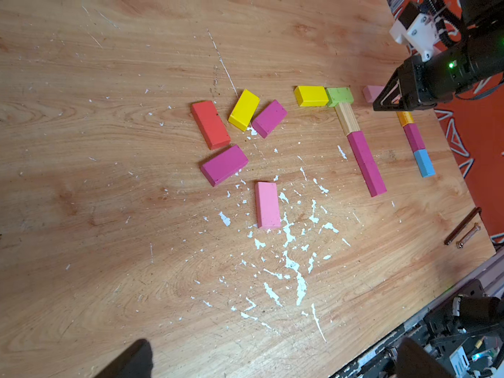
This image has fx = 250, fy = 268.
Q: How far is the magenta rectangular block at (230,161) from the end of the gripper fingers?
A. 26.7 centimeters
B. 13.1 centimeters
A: A.
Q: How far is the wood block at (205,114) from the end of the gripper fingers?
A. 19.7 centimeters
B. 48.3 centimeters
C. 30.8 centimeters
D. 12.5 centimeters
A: C.
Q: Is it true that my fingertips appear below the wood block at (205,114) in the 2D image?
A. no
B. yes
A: B.
